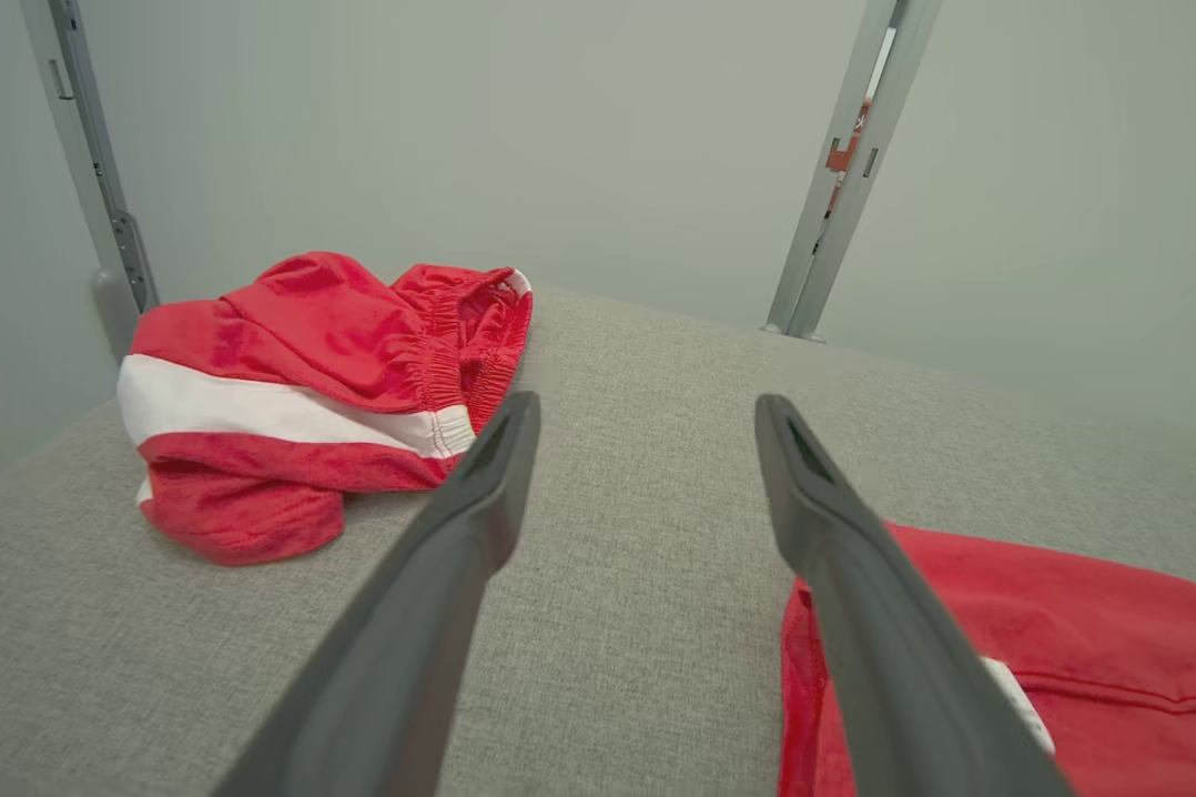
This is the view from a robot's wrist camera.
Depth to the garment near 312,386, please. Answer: The depth is 23.0 centimeters.
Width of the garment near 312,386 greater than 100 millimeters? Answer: Yes.
